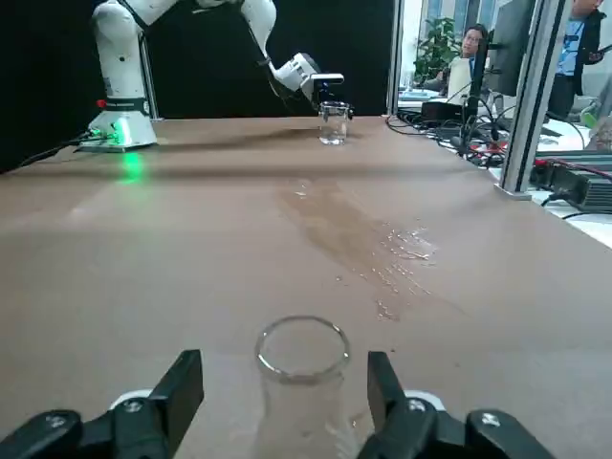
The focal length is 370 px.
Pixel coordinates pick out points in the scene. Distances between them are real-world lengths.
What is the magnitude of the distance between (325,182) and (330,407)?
0.596 metres

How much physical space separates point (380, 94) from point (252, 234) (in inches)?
57.46

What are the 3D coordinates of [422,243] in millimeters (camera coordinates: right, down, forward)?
(168, 18, 541)

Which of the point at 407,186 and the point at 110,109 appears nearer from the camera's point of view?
the point at 407,186

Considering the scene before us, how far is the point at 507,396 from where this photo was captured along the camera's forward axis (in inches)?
11.45

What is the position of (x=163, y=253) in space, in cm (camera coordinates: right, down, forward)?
(-20.3, 3.2, 52.0)

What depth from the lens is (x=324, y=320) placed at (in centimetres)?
38.0

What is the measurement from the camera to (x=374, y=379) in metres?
0.128

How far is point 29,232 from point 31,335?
30.1cm

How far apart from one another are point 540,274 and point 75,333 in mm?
532

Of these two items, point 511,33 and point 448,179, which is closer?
point 448,179

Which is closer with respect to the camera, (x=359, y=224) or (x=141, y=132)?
(x=359, y=224)

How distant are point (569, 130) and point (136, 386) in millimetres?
1560

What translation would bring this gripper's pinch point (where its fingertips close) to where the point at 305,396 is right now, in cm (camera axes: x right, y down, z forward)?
(0.7, 7.7, 13.8)

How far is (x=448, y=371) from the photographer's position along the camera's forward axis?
31.6 centimetres

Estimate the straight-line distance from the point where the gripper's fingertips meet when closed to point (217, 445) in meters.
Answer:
0.149

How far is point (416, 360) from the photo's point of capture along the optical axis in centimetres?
32.7

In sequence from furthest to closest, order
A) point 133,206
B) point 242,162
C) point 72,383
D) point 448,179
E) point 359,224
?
point 242,162 > point 448,179 > point 133,206 > point 359,224 > point 72,383

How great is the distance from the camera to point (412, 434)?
3.47 inches

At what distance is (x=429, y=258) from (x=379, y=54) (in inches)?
59.40

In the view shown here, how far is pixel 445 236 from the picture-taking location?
0.561 m

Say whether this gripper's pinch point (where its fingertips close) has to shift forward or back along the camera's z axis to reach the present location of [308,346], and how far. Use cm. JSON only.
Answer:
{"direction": "forward", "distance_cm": 19.1}

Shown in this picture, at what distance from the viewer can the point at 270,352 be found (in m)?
0.339

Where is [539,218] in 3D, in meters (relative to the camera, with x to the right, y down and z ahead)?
(0.395, -0.021, 0.625)

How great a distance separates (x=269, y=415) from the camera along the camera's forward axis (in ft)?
0.914

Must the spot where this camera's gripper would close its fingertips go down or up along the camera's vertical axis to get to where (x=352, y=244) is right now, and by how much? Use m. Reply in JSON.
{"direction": "up", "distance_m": 0.035}

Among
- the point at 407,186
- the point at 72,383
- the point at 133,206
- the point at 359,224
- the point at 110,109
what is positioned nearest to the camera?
the point at 72,383
